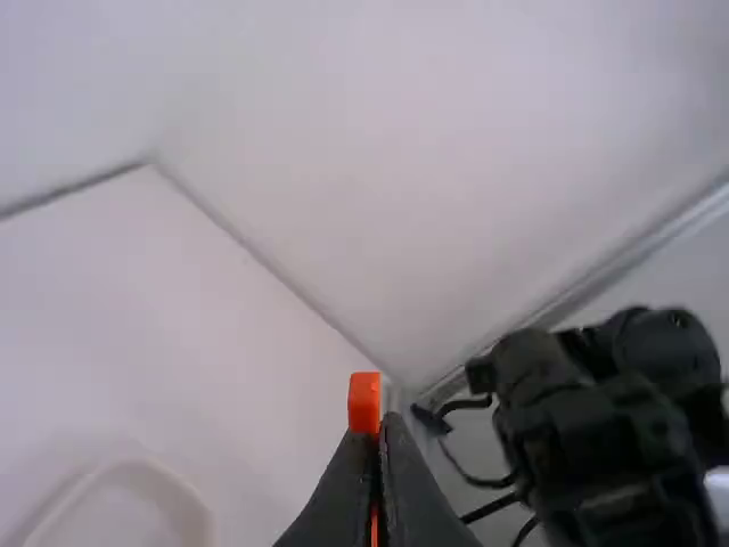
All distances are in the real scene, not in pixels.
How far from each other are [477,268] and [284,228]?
404 mm

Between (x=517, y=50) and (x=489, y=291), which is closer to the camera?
(x=517, y=50)

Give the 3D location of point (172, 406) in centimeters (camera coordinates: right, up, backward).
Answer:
(-25.4, -16.2, -55.7)

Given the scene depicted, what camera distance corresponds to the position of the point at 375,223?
0.889 metres

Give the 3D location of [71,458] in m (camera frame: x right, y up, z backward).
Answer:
(-0.298, -0.178, -0.433)

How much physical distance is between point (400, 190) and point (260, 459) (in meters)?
0.527

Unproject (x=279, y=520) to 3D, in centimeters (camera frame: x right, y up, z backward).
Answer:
(-12.1, -30.9, -56.3)

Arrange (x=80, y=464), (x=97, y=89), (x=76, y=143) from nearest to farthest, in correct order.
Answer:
(x=80, y=464)
(x=97, y=89)
(x=76, y=143)

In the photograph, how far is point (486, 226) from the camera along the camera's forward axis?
2.854ft

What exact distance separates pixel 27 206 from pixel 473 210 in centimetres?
71.1

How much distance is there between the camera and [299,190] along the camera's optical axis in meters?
0.873

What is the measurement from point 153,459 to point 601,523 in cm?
42.8

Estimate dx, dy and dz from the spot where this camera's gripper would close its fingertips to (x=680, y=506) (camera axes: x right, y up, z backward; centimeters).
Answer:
(11.9, -5.5, -7.7)

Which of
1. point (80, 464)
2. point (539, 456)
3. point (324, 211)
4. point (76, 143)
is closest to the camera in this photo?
point (539, 456)

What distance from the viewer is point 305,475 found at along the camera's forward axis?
646mm

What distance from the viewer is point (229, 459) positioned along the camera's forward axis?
22.31 inches

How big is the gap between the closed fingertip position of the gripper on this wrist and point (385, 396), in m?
0.875

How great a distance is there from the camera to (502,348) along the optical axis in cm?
29.5

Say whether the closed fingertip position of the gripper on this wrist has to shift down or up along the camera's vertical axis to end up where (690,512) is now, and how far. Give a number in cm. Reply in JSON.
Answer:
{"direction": "down", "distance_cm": 5.6}

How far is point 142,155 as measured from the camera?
0.843 m

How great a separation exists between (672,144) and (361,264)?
0.611 metres

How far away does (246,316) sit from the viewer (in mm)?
789

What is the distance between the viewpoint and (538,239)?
873 mm

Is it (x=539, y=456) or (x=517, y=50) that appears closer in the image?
(x=539, y=456)

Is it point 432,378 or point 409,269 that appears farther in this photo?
point 432,378

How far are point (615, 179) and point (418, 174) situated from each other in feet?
1.187

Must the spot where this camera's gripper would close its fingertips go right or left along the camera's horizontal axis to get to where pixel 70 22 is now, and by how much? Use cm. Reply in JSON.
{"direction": "left", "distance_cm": 29.2}
